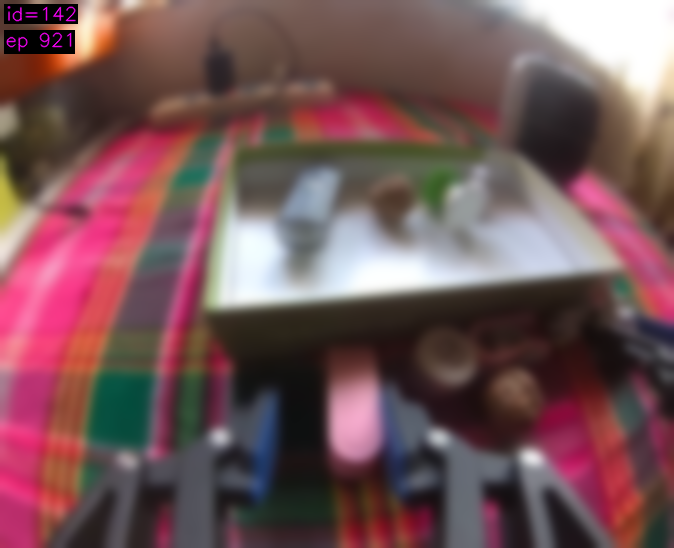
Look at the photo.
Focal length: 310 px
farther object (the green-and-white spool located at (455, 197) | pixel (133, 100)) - pixel (133, 100)
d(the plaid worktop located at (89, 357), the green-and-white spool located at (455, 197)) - 225mm
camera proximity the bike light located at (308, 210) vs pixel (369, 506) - pixel (369, 506)
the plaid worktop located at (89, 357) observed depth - 120mm
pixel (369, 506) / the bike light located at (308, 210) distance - 141mm
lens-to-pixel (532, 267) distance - 180mm
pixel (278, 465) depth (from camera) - 99mm
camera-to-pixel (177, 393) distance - 115mm
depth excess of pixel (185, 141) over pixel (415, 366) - 184mm
